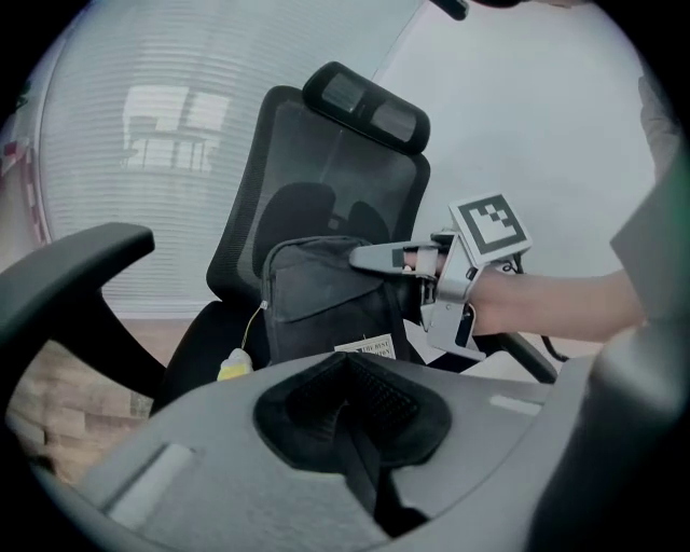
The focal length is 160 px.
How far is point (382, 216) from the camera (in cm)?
40.9
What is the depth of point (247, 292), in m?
0.326
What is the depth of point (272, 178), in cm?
29.5
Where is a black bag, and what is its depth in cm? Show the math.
Pixel: (325, 303)
Endpoints: (264, 300), (396, 297)
Size in pixels = √((396 - 264)² + (300 - 297)²) = 132 px
Real size ≈ 15.4 cm
Distance = focal length × real size / size in pixels = 160 × 15.4 / 132 = 18.7 cm
